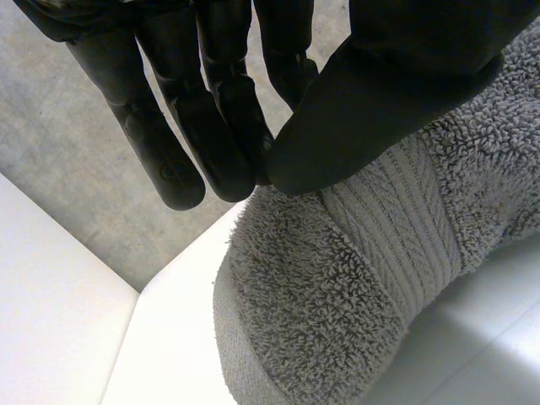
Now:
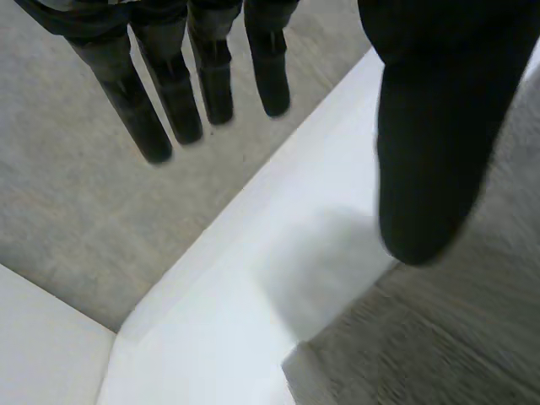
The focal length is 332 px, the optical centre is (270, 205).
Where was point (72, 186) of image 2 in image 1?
[120, 166]
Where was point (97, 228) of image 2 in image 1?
[135, 203]
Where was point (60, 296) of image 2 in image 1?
[98, 256]
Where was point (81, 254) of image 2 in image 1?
[119, 223]
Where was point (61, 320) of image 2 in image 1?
[98, 274]
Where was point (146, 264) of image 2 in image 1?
[171, 238]
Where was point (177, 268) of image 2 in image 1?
[197, 245]
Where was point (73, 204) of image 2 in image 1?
[119, 181]
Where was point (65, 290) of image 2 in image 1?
[102, 251]
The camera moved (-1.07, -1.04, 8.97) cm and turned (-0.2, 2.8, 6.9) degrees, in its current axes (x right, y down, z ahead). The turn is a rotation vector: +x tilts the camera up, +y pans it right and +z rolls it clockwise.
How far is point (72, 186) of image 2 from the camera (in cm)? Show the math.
Same point in image 1: (120, 166)
Lens distortion: small
With the camera's turn undone = (120, 166) rotated by (0.2, -2.8, -6.9) degrees = (96, 184)
Shift in x = 96 - 72 = 24 px
Pixels from centre = 96 - 270 = -174 px
Depth = (focal length * move right - pixels from centre * move ahead) / shift = (332 * (-1.07) - (-174) * 8.97) / 24 = (-355.24 - (-1560.78)) / 24 = 1205.54 / 24 = 50.2 cm
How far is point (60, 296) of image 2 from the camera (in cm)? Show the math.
Same point in image 1: (98, 256)
Lens distortion: small
With the camera's turn undone = (98, 256) rotated by (0.2, -2.8, -6.9) degrees = (85, 278)
Shift in x = 85 - 60 = 25 px
Pixels from centre = 85 - 270 = -185 px
Depth = (focal length * move right - pixels from centre * move ahead) / shift = (332 * (-1.07) - (-185) * 8.97) / 25 = (-355.24 - (-1659.45)) / 25 = 1304.21 / 25 = 52.2 cm
